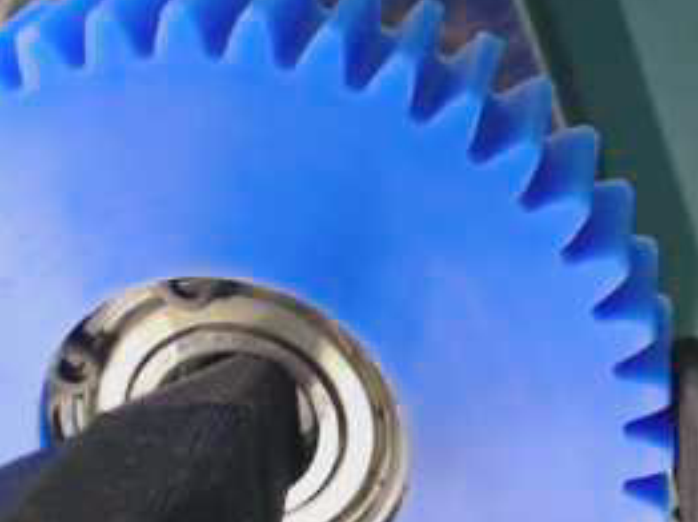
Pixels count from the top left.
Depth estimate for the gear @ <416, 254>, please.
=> 0.151 m
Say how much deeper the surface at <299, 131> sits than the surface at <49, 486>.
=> 0.035 m
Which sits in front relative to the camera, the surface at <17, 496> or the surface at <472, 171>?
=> the surface at <17, 496>
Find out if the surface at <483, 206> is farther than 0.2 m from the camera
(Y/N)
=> N
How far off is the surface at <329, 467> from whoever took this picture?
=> 0.165 m
